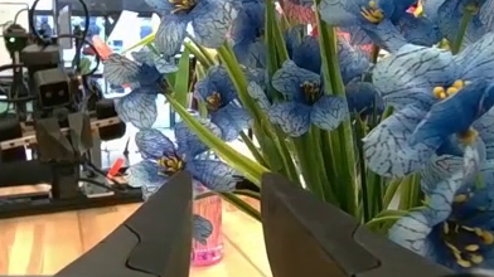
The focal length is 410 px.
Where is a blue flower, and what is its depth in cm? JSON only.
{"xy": [214, 88], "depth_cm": 14.0}
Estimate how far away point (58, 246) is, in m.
0.603
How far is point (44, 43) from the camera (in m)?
0.645
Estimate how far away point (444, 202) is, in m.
0.118
